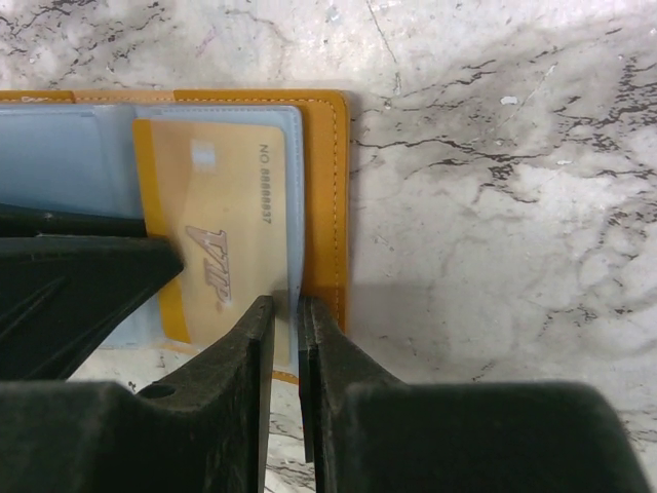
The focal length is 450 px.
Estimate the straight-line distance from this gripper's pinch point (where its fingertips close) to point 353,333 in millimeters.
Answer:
25

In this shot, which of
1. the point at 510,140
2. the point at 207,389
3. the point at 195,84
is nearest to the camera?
the point at 207,389

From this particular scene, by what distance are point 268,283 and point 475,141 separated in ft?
0.255

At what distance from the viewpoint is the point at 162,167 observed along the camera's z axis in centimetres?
14.2

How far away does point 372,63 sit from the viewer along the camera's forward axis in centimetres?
12.2

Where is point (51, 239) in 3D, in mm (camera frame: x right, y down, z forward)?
(-83, -2, 128)

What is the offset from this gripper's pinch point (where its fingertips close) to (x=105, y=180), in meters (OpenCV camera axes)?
(-0.063, -0.042, 0.001)

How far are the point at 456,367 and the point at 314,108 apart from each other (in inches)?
3.60

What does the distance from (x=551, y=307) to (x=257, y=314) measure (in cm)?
8.2

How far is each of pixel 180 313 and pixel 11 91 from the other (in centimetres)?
11.2

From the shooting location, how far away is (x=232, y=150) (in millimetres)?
133

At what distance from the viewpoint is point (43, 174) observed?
0.154 meters

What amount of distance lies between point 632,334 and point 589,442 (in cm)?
11.1

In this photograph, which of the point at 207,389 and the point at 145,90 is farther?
the point at 145,90

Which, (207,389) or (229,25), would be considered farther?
(229,25)

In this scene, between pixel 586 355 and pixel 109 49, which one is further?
pixel 109 49

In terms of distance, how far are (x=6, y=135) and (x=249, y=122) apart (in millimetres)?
94

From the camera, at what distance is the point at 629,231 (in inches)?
4.51

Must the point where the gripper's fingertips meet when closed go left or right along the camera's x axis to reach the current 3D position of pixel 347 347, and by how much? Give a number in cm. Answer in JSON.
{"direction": "right", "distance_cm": 1.8}

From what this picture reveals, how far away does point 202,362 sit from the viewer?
0.087 m

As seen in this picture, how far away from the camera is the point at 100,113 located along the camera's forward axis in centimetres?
14.2

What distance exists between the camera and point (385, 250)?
139 mm

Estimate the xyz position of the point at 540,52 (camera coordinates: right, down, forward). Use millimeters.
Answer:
(51, -46, 108)

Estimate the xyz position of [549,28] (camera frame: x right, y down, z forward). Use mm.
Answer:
(52, -51, 106)

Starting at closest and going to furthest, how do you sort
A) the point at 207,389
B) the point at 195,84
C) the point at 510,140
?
the point at 207,389, the point at 510,140, the point at 195,84

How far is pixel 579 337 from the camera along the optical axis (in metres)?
0.127

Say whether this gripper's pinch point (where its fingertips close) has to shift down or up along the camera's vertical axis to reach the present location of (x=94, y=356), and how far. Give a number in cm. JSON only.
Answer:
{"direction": "down", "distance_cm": 3.4}
